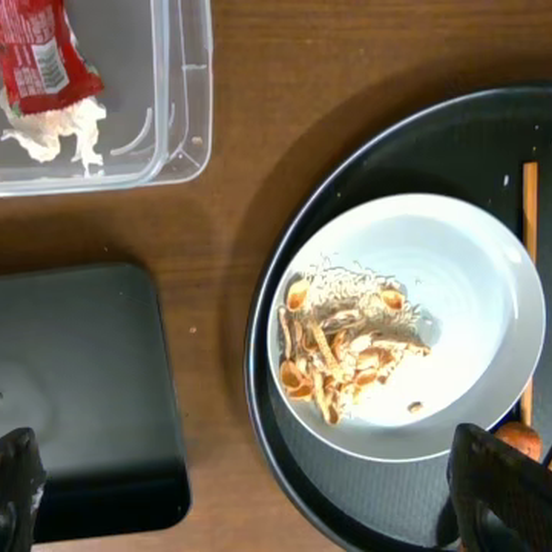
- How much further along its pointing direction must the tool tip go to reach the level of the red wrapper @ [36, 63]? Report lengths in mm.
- 232 mm.
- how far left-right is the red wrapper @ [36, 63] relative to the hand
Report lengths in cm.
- Left 12.0 cm.
